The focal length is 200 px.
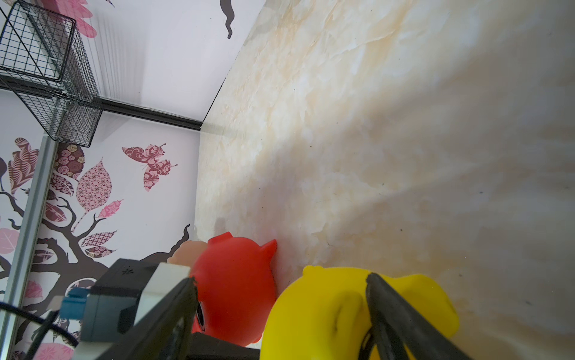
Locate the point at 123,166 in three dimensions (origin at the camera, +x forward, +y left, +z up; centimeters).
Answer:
(73.7, 57.3, 2.2)

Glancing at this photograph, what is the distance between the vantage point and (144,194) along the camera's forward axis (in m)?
0.755

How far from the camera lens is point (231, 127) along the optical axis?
506 mm

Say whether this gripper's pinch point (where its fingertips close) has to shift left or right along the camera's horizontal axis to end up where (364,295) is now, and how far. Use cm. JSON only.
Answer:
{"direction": "right", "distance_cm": 4.0}

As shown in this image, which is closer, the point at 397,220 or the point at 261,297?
the point at 397,220

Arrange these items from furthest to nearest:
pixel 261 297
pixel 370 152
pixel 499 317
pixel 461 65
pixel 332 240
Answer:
pixel 261 297 > pixel 332 240 > pixel 370 152 > pixel 461 65 > pixel 499 317

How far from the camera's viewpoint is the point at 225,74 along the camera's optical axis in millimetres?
653

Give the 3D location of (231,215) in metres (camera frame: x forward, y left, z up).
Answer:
(0.442, 0.107, -0.087)

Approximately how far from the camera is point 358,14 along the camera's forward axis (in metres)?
0.198

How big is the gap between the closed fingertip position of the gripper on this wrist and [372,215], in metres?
0.104

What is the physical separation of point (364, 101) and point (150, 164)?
2.746 ft

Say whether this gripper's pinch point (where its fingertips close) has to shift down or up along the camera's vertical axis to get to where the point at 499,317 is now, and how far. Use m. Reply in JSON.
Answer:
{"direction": "down", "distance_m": 0.017}

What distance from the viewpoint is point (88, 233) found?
2.142 feet

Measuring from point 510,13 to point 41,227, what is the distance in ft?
3.279

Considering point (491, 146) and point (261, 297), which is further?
point (261, 297)

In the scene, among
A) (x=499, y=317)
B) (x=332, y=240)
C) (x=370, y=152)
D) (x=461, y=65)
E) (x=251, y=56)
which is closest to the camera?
(x=499, y=317)

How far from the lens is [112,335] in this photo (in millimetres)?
108

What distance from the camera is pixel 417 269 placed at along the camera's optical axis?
13.4cm

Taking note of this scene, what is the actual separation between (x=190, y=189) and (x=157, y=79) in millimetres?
395

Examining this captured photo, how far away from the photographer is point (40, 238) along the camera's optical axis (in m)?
0.595

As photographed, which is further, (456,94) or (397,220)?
(397,220)

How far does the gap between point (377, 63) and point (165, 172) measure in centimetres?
83.7

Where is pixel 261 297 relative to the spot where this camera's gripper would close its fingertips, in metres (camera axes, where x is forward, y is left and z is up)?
(0.134, 0.021, -0.081)

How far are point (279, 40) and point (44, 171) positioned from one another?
2.568 feet

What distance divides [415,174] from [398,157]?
0.058 feet

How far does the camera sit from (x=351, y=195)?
0.185 meters

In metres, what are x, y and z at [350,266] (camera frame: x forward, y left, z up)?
(0.177, -0.062, -0.076)
